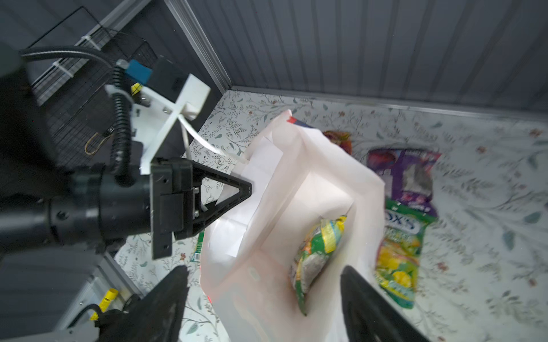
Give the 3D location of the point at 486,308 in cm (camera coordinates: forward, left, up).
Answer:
(30.1, -34.8, -20.9)

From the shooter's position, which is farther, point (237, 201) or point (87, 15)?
point (87, 15)

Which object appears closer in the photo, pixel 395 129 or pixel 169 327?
pixel 169 327

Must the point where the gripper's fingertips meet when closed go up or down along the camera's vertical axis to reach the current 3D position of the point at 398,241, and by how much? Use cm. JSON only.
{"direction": "down", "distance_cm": 7.7}

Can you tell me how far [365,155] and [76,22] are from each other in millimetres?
756

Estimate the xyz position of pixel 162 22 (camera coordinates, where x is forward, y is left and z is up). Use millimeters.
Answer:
(604, 318, 425)

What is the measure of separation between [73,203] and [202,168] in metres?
0.091

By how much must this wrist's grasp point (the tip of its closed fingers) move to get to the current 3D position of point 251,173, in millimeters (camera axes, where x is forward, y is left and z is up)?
(128, 14, 43)

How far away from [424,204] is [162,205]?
44.5 cm

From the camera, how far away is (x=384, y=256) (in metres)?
0.346

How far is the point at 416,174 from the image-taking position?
0.384 m

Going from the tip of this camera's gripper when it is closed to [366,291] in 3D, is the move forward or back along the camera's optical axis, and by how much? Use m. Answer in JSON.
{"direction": "back", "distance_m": 0.022}

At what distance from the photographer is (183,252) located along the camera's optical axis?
535 millimetres

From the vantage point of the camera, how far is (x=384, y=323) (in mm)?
60

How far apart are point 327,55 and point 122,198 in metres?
0.578

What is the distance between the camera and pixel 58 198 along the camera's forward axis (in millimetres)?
131

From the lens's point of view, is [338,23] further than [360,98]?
No

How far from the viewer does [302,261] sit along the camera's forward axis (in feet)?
1.021

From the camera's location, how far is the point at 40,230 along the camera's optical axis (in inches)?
4.90

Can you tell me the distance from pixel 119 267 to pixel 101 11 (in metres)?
0.668

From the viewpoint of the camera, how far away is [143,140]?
16.6 cm

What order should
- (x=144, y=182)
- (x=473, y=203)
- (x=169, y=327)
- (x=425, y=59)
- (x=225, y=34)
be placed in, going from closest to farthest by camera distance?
(x=169, y=327) < (x=144, y=182) < (x=473, y=203) < (x=425, y=59) < (x=225, y=34)

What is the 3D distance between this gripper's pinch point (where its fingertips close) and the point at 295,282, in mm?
259

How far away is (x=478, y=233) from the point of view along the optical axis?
0.343 meters

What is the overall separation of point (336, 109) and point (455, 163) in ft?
0.982

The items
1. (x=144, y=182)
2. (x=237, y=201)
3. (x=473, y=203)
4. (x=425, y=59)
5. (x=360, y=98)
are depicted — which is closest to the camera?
(x=144, y=182)

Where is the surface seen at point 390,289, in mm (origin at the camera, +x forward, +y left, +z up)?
(327, -216, -198)
